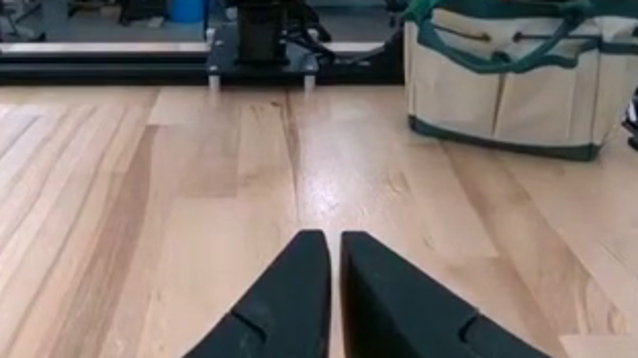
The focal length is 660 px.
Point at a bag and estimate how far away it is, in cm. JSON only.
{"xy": [526, 66], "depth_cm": 53.6}
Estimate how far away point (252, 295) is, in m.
0.080
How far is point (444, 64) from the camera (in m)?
0.562
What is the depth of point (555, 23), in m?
0.527
